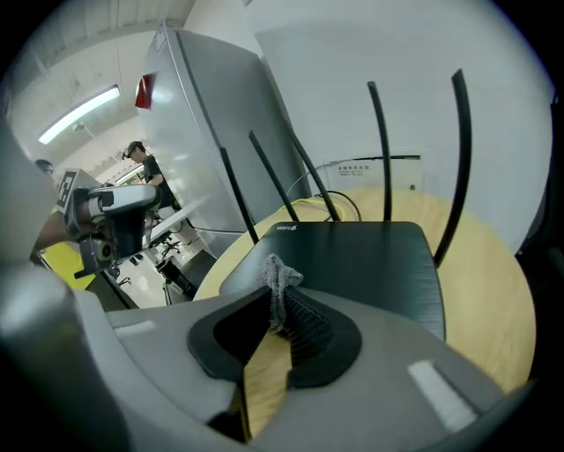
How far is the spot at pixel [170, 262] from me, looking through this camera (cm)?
50
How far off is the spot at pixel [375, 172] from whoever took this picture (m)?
0.33
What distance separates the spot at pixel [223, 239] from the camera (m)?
0.56
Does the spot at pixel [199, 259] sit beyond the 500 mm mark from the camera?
Yes.
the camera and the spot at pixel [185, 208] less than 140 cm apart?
Yes.
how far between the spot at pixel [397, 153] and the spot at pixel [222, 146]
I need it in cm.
49
